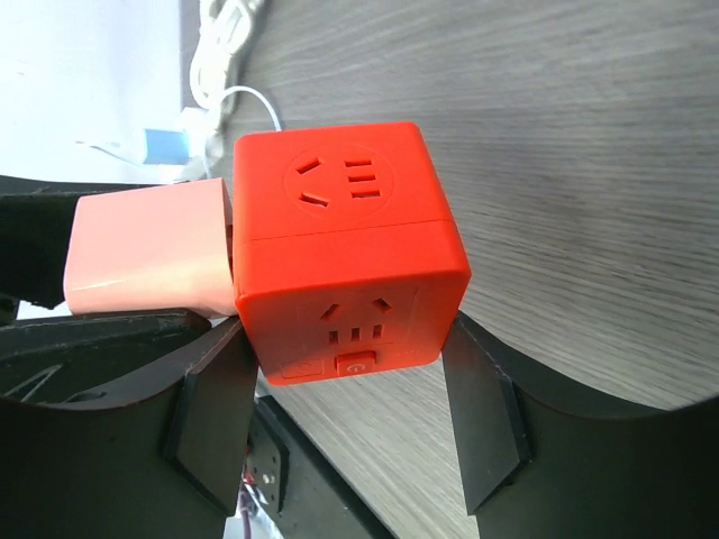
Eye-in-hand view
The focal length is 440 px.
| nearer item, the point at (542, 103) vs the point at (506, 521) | The point at (506, 521). |
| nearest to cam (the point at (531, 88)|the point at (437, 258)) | The point at (437, 258). |
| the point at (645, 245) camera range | 13.5 cm. |
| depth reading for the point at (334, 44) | 26.6 cm. |
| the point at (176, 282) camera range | 11.5 cm. |
